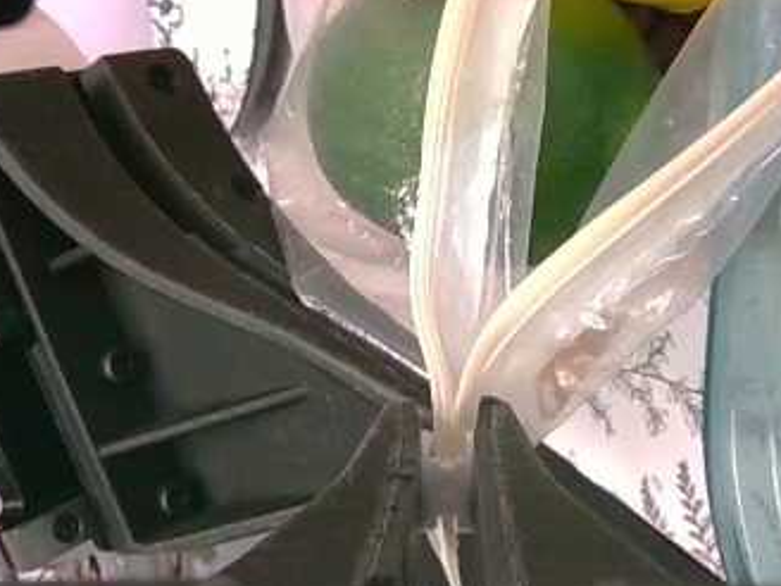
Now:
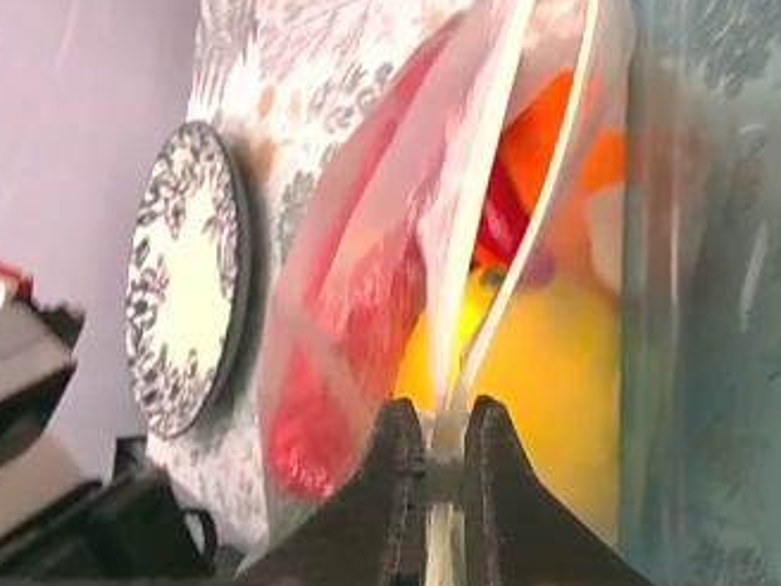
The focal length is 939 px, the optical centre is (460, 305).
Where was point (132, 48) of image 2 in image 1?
out of view
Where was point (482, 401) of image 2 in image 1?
moved
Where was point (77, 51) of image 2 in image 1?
out of view
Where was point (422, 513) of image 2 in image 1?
on the gripper
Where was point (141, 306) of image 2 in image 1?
[166, 5]
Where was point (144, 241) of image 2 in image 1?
out of view
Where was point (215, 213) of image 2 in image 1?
out of view
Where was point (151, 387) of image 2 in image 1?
hidden
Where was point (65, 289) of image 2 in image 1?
out of view
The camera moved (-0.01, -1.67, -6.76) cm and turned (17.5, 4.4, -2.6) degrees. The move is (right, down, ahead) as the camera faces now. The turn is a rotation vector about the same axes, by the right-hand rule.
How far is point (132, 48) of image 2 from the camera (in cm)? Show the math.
Match in image 1: out of view, so can't triangulate
Depth by eye ≈ 72.7 cm
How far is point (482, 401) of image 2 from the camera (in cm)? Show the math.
Match in image 1: it moved, so can't triangulate
Depth by eye ≈ 14.3 cm
